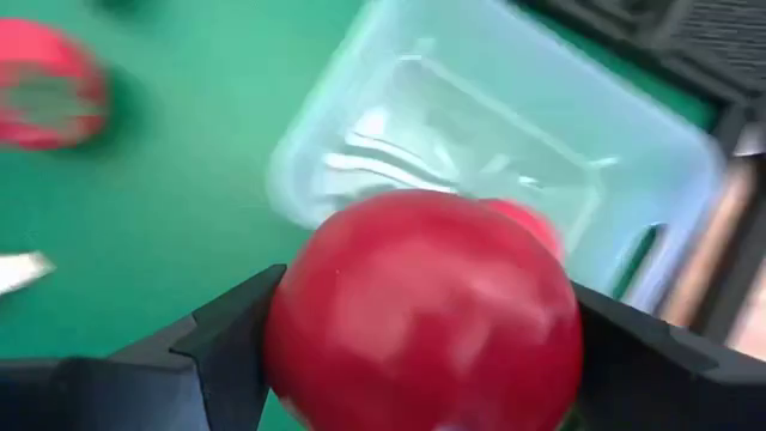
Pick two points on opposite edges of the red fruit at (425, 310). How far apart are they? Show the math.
Real size: about 6.3 cm
Opposite edges: (271, 310), (577, 310)
Apparent size = 577 - 271 = 306 px
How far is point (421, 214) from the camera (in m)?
0.078
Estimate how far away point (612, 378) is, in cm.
7.9
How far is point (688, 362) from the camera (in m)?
0.062
